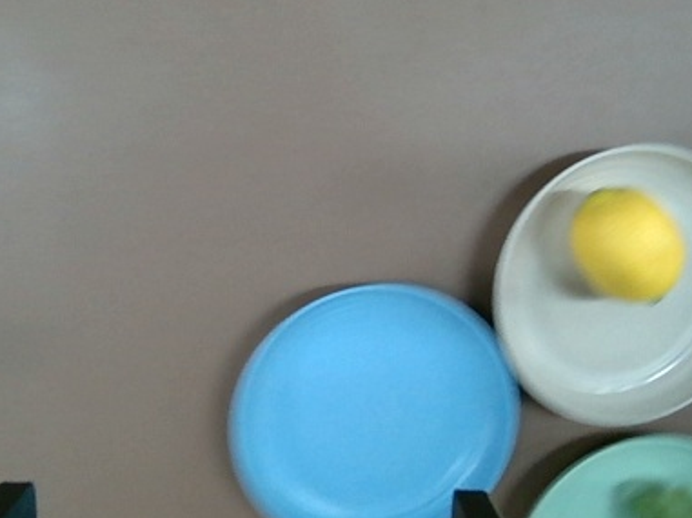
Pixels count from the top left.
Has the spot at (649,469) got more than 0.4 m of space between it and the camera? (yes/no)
yes
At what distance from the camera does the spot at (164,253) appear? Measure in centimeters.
47.2 cm
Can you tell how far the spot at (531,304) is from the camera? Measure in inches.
19.4 in
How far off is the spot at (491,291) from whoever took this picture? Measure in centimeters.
51.0 cm
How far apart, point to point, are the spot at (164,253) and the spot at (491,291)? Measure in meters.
0.231 m
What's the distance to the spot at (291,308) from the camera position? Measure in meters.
0.491 m
